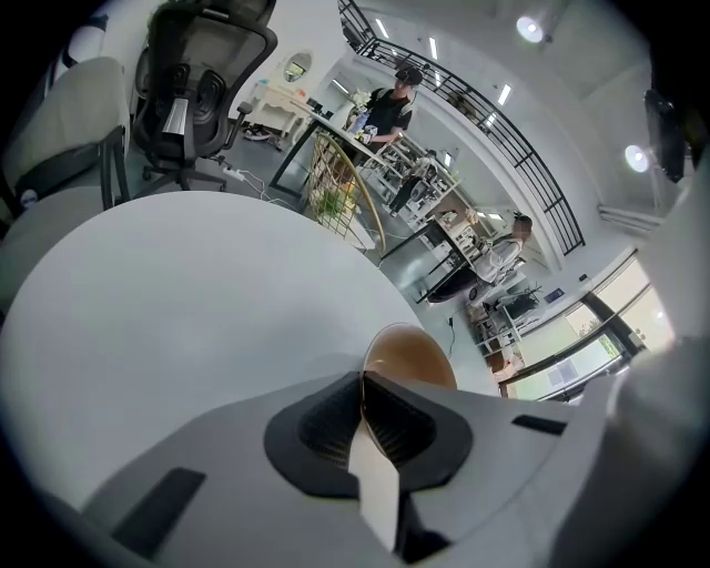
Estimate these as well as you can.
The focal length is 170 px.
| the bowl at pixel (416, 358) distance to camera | 14.7cm |
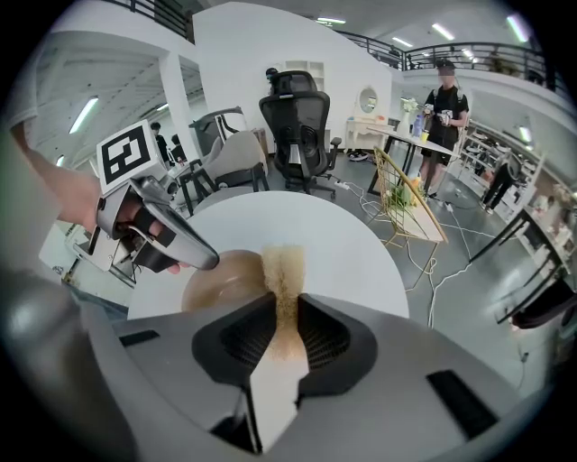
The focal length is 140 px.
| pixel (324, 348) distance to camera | 7.2cm |
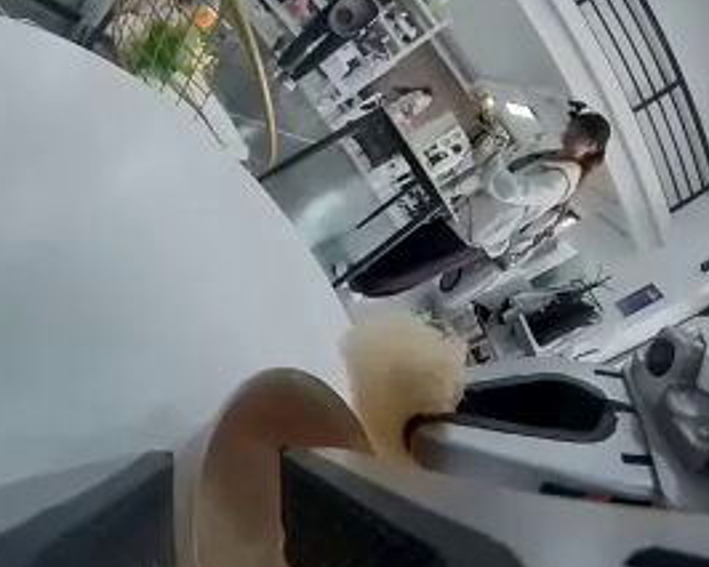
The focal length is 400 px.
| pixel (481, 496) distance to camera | 8.1cm |
